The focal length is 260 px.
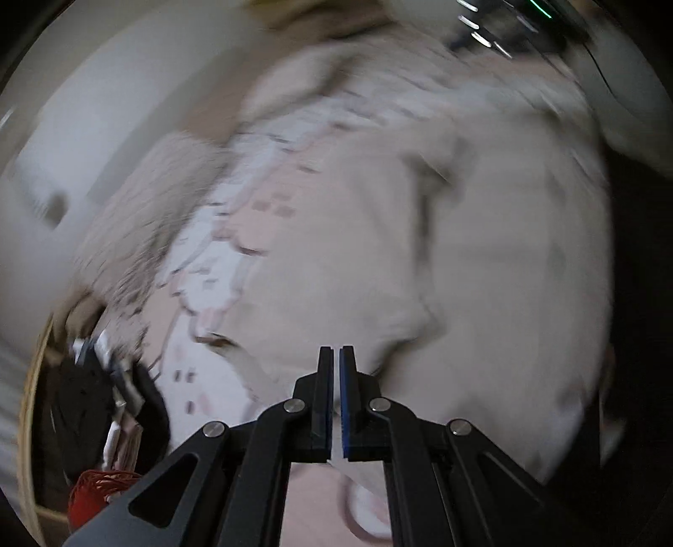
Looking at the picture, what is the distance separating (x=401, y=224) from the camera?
0.933ft

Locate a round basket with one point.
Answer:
(30,404)

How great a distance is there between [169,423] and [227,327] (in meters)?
0.225

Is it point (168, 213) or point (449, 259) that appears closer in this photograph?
point (449, 259)

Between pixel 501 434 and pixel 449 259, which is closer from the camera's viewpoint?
pixel 501 434

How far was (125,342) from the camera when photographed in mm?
483

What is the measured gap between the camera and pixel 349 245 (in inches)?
12.30

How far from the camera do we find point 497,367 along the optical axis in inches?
6.65

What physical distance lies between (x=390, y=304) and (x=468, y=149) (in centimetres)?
24.0

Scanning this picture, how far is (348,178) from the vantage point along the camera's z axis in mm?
376

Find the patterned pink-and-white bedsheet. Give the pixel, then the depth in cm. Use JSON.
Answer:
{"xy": [219, 261], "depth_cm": 47.1}

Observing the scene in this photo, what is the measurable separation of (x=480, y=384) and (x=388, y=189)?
0.260 meters

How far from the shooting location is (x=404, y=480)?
0.148 feet

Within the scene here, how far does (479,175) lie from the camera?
9.97 inches

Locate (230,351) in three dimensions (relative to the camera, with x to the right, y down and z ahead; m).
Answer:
(-0.151, 0.092, 0.346)

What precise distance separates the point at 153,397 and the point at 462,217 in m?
0.568

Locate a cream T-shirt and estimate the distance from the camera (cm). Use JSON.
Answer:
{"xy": [442, 261], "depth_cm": 23.8}

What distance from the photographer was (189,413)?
33.4 cm

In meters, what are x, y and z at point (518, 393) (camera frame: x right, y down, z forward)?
(0.144, 0.082, 0.151)
